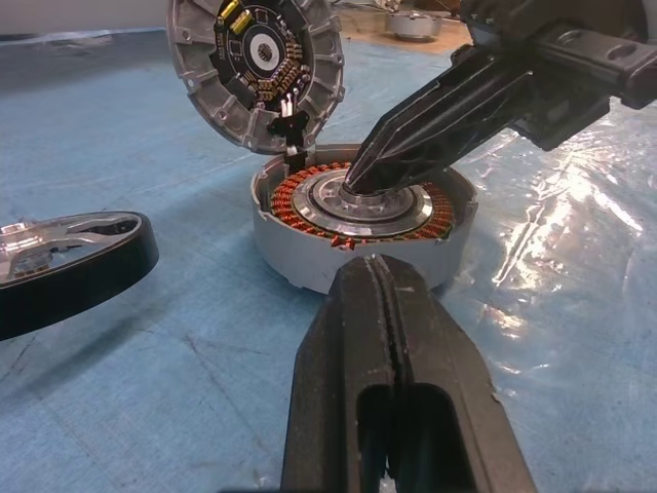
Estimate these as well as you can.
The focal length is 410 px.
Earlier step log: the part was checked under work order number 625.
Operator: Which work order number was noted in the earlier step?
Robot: Work order 625
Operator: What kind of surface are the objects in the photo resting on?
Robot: They rest on a blue surface that looks scuffed and shiny in places.
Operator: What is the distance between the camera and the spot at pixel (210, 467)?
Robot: Roughly 10.6 cm.
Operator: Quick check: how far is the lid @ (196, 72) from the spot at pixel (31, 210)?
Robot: Roughly 12.4 cm.
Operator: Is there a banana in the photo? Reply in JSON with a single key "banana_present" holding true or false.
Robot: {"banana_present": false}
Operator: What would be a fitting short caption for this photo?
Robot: Black gripper at an opened motor-like device
